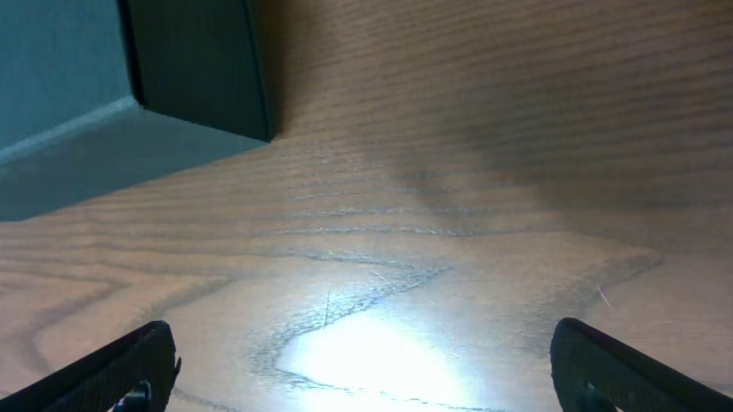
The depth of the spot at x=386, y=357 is 18.4 cm.
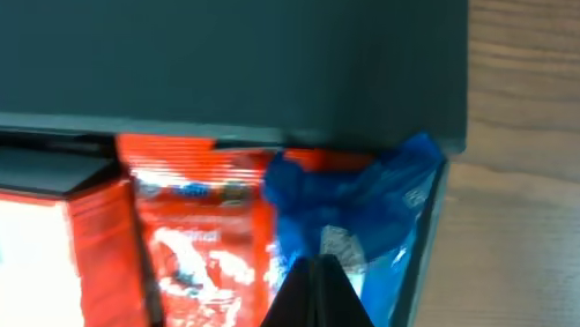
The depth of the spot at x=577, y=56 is 17.7 cm.
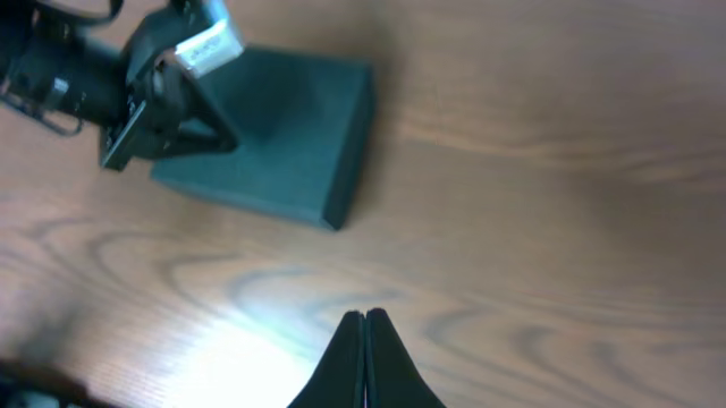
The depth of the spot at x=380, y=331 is 8.3 cm.
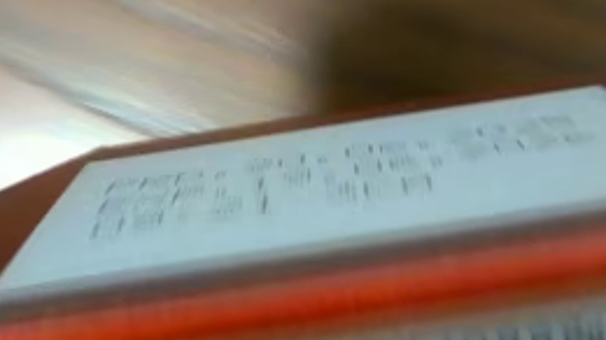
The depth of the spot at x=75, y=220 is 7.1 cm.
